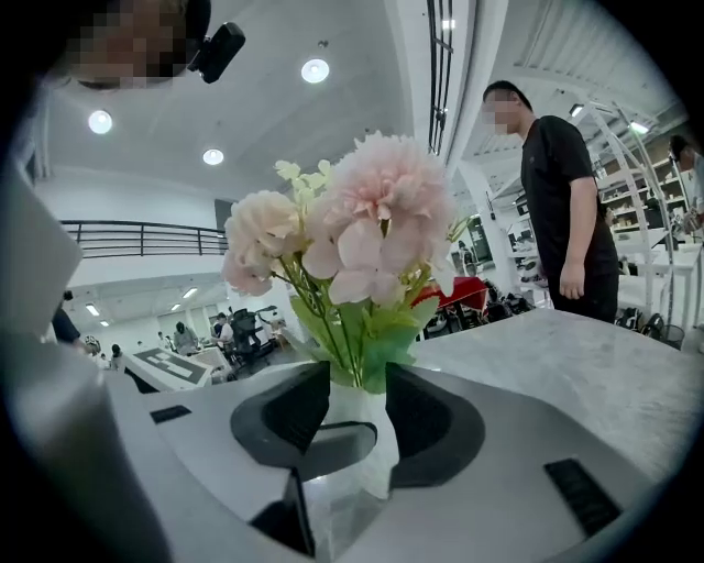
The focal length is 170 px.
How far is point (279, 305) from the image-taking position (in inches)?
169.68

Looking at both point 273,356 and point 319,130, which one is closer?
point 273,356

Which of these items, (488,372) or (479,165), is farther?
(479,165)

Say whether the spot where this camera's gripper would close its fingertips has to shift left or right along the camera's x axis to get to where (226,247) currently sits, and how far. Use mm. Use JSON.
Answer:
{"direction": "left", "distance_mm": 4015}

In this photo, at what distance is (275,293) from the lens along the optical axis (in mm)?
4335

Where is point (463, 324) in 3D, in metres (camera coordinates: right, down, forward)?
(1.052, 0.412, 1.432)

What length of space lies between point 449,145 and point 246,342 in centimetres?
489.6

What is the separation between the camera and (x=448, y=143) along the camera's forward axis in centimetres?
194.1

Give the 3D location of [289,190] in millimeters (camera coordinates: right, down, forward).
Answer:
(-3048, -4247, 6756)

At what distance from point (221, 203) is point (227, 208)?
25.6 centimetres

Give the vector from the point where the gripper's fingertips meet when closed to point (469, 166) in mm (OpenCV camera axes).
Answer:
(1770, -1871, 1862)

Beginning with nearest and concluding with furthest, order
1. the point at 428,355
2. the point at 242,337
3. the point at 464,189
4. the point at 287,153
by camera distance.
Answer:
the point at 428,355 < the point at 242,337 < the point at 464,189 < the point at 287,153

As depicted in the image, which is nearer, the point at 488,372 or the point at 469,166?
the point at 488,372

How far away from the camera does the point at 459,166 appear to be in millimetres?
2110

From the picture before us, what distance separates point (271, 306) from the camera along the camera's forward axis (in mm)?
4235

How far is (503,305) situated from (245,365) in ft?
15.291

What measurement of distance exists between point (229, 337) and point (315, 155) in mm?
6478

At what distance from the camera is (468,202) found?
176.02 inches

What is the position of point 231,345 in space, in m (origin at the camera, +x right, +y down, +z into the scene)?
(-2.687, 1.360, 2.956)

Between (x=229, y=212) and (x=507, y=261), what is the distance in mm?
7720

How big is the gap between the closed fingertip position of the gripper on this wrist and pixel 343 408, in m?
0.324

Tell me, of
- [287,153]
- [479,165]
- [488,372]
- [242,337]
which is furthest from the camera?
[287,153]

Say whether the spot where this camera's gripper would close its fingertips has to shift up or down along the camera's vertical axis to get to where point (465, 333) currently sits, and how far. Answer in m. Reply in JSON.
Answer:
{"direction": "down", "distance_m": 0.113}

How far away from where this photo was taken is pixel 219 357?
220.1 cm

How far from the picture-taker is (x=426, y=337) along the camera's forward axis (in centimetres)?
145.4

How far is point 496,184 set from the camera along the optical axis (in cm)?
338.1

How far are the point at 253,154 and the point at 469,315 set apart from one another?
7164 millimetres
